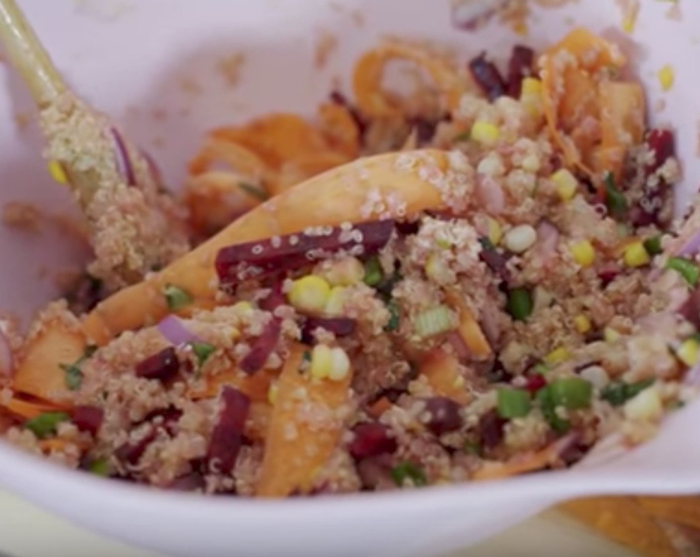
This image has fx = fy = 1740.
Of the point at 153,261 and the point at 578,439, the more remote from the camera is the point at 153,261.
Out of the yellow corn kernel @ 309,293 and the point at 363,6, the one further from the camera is the point at 363,6.
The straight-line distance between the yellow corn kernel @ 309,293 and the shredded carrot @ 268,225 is 3cm.
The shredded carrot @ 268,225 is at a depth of 39cm.
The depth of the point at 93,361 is 37cm.
